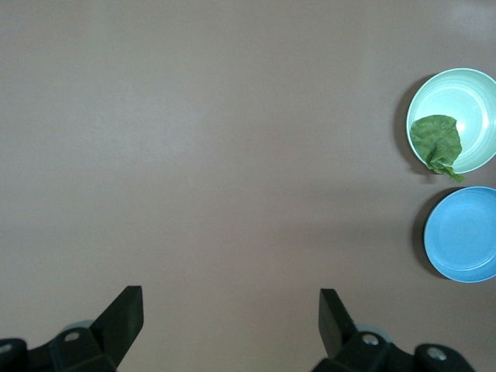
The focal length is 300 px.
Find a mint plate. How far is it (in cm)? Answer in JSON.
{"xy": [473, 101], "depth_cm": 58.3}
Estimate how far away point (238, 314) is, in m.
0.628
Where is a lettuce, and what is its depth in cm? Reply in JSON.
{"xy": [438, 142], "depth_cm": 58.6}
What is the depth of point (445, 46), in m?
0.578
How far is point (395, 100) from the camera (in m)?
0.587
